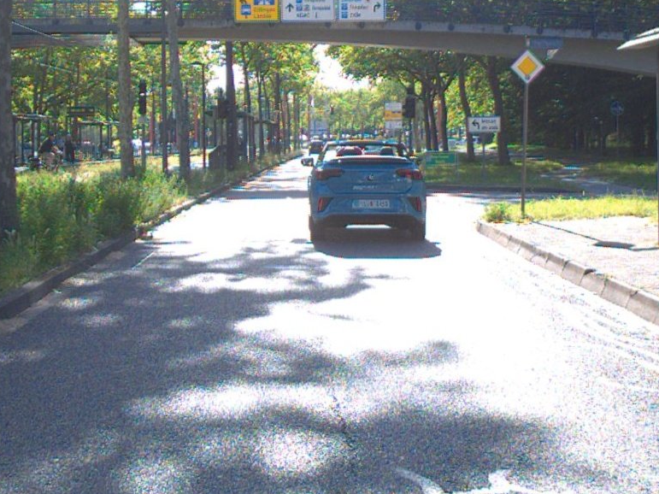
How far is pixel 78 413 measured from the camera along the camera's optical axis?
7.80 m

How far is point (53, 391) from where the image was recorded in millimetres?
8417

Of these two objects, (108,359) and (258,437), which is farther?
(108,359)

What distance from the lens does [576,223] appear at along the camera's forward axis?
21.0m

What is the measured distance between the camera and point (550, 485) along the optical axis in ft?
20.4

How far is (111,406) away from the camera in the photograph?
25.9 ft

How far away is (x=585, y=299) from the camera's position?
44.4ft

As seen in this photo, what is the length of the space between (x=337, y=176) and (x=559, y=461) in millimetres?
13504

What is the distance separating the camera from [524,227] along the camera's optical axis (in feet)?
67.6

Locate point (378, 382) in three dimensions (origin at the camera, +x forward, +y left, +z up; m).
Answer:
(8.72, -0.31, -0.80)

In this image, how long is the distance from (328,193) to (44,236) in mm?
5522

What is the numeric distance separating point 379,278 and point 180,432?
814 cm

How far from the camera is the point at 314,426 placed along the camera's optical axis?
7429 mm

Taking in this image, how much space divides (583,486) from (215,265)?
10.8 metres

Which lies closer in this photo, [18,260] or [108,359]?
[108,359]

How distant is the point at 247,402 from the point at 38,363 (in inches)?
77.4

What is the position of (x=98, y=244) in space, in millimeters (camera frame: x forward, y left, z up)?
(17490, 2920, 23)

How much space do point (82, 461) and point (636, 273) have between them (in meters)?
8.35

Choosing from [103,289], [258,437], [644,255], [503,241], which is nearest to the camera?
[258,437]

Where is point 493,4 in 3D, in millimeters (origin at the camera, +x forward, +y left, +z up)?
(57184, -6839, 9651)

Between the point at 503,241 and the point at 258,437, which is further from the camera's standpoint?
the point at 503,241

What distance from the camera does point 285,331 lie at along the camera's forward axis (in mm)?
10981

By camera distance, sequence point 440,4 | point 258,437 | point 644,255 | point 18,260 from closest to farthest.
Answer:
point 258,437 < point 18,260 < point 644,255 < point 440,4
